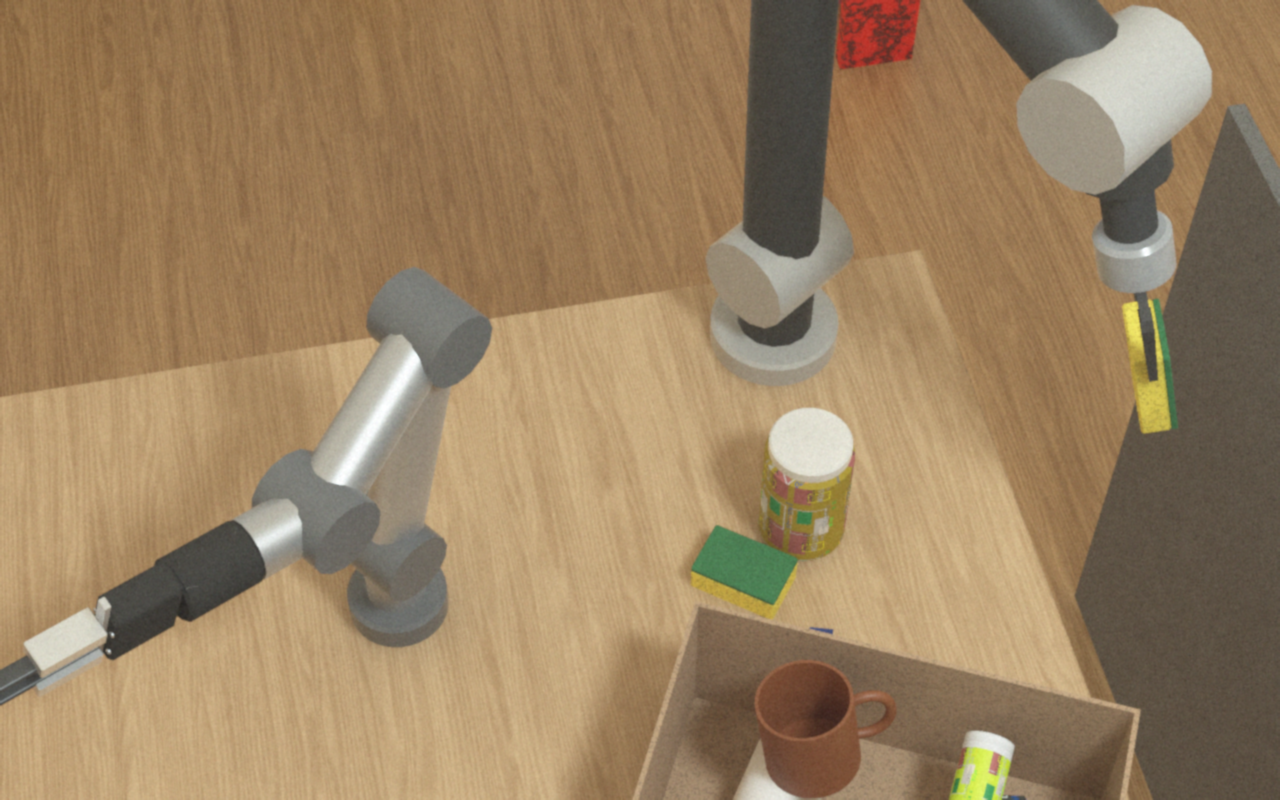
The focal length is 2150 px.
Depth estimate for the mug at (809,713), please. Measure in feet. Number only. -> 6.4
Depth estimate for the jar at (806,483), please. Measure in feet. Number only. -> 6.7
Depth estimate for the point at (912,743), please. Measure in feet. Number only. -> 6.6
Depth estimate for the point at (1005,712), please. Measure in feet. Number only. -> 6.3
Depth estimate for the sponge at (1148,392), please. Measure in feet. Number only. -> 6.1
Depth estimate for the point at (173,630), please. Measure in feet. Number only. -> 6.9
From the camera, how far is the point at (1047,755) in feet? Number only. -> 6.4
